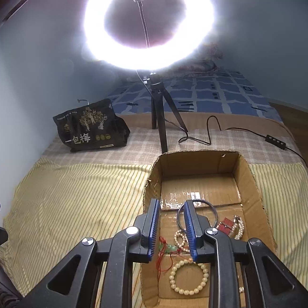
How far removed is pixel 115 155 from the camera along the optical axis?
1.326 feet

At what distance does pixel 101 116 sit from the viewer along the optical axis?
1.234 feet

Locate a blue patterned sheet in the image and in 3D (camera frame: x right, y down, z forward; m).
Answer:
(215, 97), at (0.291, -0.283, 0.629)

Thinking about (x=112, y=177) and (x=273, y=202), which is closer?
(x=273, y=202)

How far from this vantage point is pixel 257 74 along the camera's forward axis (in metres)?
1.081

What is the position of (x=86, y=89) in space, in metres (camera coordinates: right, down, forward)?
(-0.412, -0.394, 0.755)

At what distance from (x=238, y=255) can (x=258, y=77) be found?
171.9cm

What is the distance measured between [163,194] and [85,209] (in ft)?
0.602

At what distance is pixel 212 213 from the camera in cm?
22.8

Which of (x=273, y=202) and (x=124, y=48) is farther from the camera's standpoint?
(x=124, y=48)

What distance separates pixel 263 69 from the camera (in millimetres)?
1011

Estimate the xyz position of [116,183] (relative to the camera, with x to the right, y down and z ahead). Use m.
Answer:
(-0.088, 0.067, 0.325)

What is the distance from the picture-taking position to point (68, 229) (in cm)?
25.6

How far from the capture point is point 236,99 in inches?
23.67

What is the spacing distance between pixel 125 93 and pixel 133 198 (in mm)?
756

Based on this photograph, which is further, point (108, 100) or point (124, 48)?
point (108, 100)

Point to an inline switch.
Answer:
[274, 139]

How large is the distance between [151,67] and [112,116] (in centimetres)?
16.2

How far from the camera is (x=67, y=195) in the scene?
1.073ft
